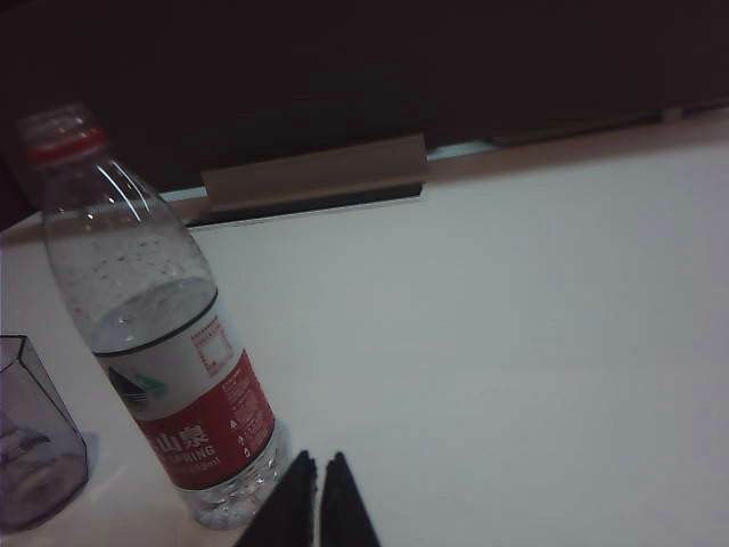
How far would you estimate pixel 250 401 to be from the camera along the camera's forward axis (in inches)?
10.90

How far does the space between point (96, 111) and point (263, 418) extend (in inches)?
29.82

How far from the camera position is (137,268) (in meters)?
0.23

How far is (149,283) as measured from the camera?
229 millimetres

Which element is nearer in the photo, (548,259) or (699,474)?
(699,474)

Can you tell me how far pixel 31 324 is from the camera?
23.90 inches

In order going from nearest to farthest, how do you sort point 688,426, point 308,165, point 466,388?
point 688,426 < point 466,388 < point 308,165

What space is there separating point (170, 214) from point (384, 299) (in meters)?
0.25

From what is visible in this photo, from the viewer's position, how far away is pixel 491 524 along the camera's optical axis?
0.835 feet

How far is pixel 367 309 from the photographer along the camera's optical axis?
45.7 cm

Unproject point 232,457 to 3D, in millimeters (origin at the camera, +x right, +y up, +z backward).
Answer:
(-72, -97, -271)

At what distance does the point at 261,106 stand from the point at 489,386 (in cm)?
60.0

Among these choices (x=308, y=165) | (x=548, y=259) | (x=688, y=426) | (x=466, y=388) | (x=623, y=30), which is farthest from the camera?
(x=308, y=165)

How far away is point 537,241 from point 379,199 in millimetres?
255

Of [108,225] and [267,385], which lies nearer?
[108,225]

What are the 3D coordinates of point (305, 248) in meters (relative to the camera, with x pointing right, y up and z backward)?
(-0.077, 0.027, -0.608)

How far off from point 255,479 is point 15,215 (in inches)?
41.88

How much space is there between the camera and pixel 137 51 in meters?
0.77

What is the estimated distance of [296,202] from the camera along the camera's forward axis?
0.76 metres

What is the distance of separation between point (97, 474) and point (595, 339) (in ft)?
1.15

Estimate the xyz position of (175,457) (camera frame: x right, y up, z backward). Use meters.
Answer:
(-0.099, -0.094, -0.263)

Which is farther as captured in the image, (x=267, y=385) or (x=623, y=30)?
(x=623, y=30)

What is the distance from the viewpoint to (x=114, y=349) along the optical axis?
0.23 meters
